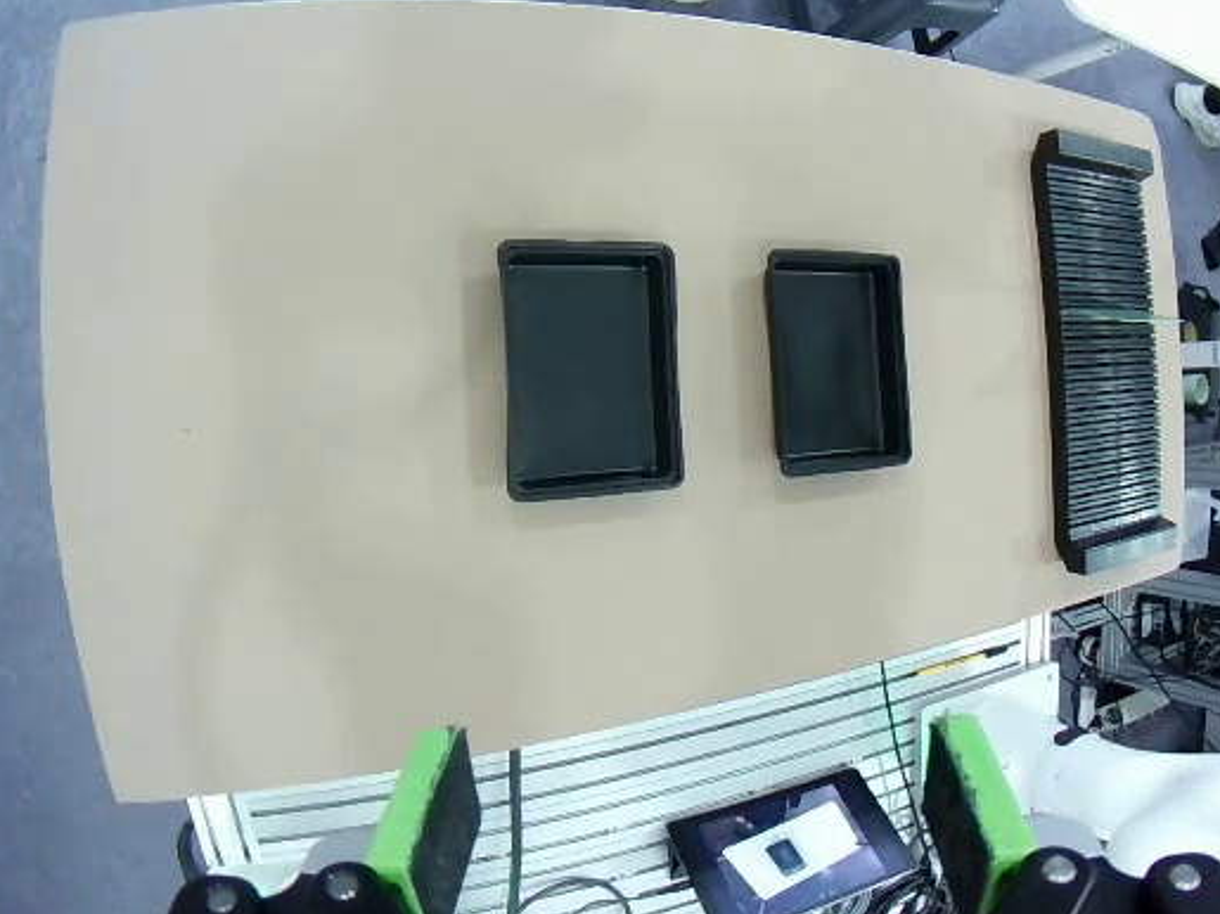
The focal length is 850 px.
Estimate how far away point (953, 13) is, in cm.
139.4
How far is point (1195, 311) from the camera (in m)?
2.357
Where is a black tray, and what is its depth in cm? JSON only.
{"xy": [591, 306], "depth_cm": 65.0}
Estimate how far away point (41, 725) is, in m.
1.134
